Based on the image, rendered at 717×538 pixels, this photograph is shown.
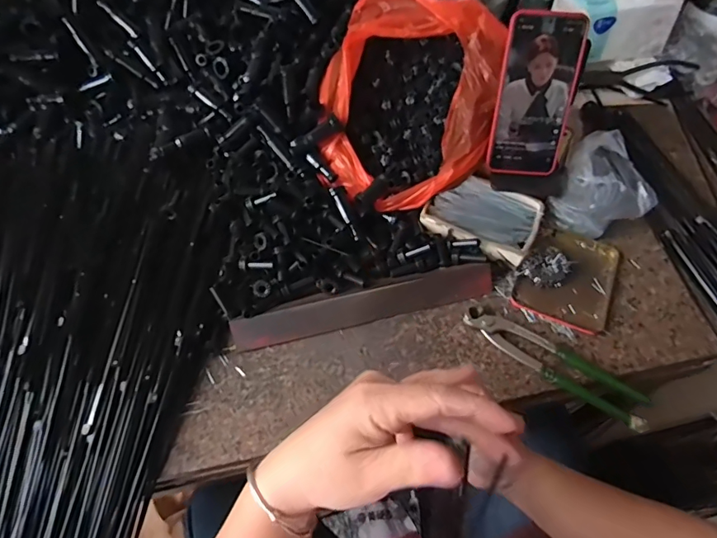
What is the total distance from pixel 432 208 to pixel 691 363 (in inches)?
12.69

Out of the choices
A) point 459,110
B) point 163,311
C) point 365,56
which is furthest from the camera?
point 365,56

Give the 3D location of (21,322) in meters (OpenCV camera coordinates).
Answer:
(-0.321, 0.051, 0.456)

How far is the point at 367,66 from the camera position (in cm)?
59.9

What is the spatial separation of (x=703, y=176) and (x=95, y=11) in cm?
81.3

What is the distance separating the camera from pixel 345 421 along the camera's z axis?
246mm

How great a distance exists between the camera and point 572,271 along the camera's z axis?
541 millimetres

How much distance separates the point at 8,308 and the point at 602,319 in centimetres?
60.5

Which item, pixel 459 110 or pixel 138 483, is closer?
pixel 138 483

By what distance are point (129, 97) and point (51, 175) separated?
0.146 m

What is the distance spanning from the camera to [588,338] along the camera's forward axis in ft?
1.669

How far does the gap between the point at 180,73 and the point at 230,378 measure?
0.400m

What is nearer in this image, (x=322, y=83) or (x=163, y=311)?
(x=163, y=311)

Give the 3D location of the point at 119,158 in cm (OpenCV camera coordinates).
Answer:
(-27.3, -12.7, 54.4)

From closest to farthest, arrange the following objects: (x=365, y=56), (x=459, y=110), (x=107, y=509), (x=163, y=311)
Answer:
(x=107, y=509) < (x=163, y=311) < (x=459, y=110) < (x=365, y=56)

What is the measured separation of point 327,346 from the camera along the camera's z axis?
1.663ft

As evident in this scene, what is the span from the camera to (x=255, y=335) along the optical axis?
497 mm

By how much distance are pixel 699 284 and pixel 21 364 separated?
0.709 meters

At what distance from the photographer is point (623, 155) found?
0.566 m

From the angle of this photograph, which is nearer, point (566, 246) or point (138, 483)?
point (138, 483)

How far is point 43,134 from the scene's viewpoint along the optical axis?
1.836 ft

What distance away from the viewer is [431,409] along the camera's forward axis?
0.789 feet

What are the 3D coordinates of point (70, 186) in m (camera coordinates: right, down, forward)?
(-0.315, -0.090, 0.522)
